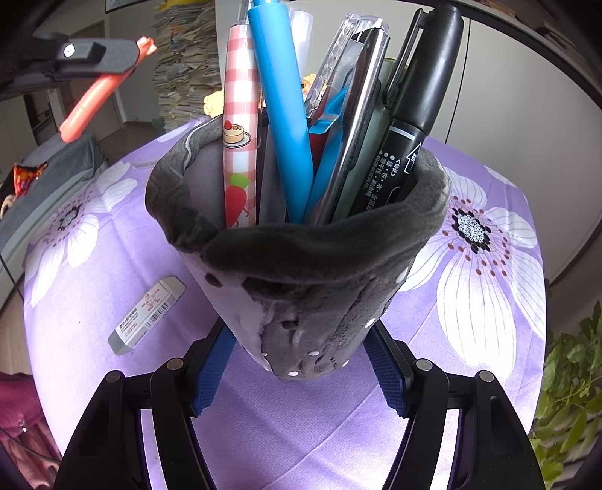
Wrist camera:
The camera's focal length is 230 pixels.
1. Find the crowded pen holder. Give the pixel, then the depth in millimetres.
(301, 271), 37mm
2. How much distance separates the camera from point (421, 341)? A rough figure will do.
Estimated at 118mm.
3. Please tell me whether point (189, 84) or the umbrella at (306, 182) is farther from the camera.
I don't see the umbrella anywhere in the frame.
